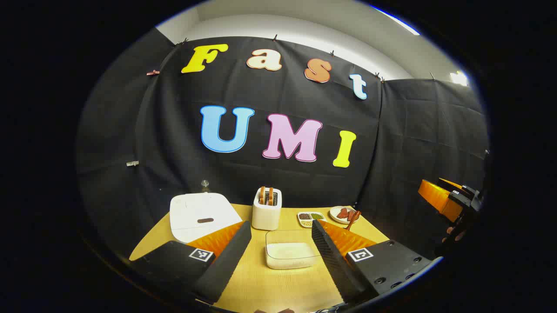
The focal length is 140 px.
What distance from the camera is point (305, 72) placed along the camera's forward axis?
28.88 inches

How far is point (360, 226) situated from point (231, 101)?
113.9cm

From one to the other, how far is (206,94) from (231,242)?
2.887 feet

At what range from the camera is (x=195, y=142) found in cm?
71.6

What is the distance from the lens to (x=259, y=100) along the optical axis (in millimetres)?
744

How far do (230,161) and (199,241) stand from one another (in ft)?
2.40

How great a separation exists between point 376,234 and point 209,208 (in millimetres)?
872

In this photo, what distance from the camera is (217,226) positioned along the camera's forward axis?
1.051 ft

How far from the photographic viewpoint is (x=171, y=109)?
62.4 cm

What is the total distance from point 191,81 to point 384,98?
4.844ft

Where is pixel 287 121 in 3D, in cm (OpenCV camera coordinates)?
(4.7, -25.1, 79.4)

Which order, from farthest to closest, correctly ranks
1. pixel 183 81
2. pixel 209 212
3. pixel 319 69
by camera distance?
pixel 319 69 → pixel 183 81 → pixel 209 212

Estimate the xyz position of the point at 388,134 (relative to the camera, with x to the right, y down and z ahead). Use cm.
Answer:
(81.6, -21.1, 79.2)

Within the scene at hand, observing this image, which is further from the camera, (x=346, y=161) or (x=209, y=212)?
(x=346, y=161)

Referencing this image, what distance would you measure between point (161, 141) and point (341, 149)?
1.19 m

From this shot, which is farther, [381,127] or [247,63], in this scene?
[381,127]

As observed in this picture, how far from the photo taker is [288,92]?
755 millimetres

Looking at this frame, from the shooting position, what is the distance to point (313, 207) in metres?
0.89

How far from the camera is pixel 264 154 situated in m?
0.81

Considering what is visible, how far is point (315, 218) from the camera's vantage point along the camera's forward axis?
68.9cm

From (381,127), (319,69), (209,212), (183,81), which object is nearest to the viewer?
(209,212)

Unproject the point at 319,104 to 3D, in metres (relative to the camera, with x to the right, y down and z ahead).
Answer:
(0.249, -0.395, 0.796)
